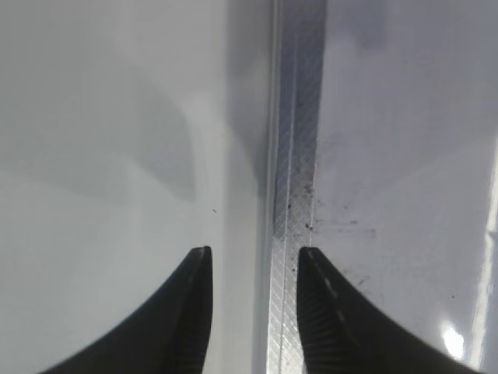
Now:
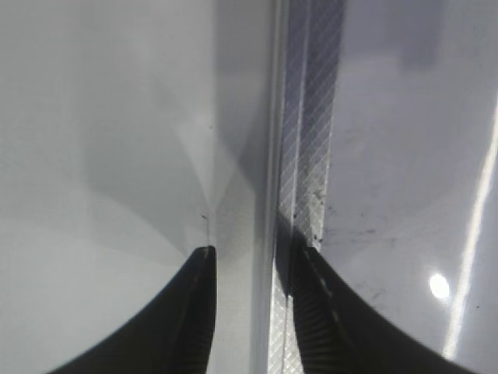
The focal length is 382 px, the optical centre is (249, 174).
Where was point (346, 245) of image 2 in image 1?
[334, 234]
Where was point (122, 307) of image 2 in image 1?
[143, 289]
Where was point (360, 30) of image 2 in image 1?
[337, 57]
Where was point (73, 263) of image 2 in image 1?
[105, 247]
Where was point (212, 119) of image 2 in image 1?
[222, 126]
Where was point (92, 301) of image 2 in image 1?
[118, 282]
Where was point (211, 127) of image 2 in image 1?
[221, 133]
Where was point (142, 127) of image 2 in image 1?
[167, 132]
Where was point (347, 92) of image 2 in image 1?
[329, 104]
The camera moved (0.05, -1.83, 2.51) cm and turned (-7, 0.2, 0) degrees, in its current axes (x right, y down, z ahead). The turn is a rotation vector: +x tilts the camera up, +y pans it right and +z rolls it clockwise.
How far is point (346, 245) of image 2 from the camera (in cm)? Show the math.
Match in image 1: (334, 234)
Lens distortion: small
Corrected for the turn = (334, 234) rotated by (7, -0.2, 0) degrees = (332, 187)
Parallax in y = 187 − 245 = -58 px
Pixels from centre = 187 − 174 = 13 px
Depth = (focal length × move down − pixels from centre × move ahead) ÷ parallax = (382 × (-1.83) − 13 × 2.51) ÷ (-58) = (-699.06 − 32.63) ÷ (-58) = -731.69 ÷ (-58) = 12.6 cm
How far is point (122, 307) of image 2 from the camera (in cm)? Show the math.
Match in image 1: (143, 289)
Lens distortion: small
Corrected for the turn = (143, 289) rotated by (7, -0.2, 0) degrees = (145, 240)
Parallax in y = 240 − 307 = -67 px
Pixels from centre = 240 − 174 = 66 px
Depth = (focal length × move down − pixels from centre × move ahead) ÷ parallax = (382 × (-1.83) − 66 × 2.51) ÷ (-67) = (-699.06 − 165.66) ÷ (-67) = -864.72 ÷ (-67) = 12.9 cm
